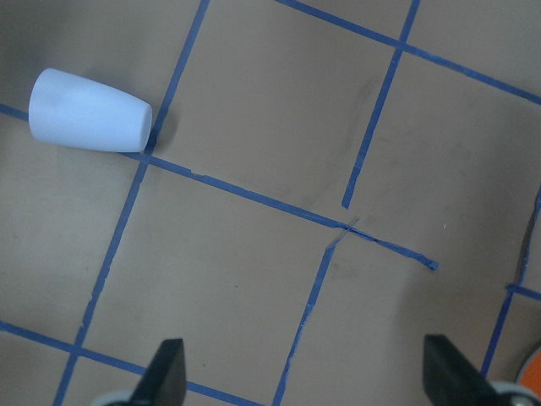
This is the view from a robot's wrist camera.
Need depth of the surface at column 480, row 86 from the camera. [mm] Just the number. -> 497
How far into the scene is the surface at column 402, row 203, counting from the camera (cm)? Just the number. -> 48.8
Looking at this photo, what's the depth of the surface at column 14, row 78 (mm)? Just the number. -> 455
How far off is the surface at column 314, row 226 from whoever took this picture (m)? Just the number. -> 0.479
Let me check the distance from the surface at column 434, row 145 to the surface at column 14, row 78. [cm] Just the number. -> 51.0
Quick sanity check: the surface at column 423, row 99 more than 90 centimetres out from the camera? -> no
